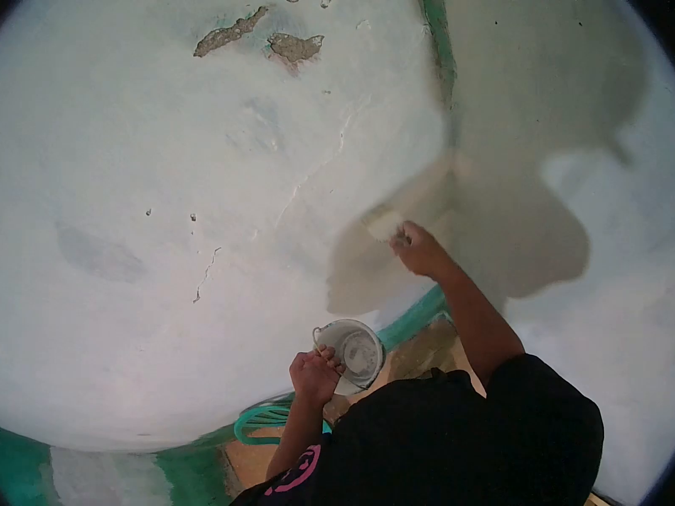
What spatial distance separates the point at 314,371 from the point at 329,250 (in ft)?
0.82

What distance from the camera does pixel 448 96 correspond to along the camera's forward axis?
38.2 cm

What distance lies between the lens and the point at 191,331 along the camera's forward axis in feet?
1.59

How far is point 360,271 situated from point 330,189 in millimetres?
295

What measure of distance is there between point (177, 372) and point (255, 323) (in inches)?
11.26

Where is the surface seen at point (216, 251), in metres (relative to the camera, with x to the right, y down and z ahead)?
(-0.197, -0.003, 0.392)

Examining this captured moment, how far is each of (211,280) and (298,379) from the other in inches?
9.38

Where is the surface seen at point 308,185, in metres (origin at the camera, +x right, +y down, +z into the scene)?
(-0.045, -0.106, 0.400)

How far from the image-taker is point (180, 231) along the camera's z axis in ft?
1.07

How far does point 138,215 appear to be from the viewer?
0.27 m

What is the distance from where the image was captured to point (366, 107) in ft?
1.14

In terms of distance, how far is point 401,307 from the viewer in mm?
1155

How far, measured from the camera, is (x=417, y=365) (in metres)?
1.88

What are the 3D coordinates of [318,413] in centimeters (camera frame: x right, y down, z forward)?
(-3.2, 30.1, 42.1)

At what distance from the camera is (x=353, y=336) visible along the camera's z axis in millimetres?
729

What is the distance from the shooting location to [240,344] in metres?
0.65
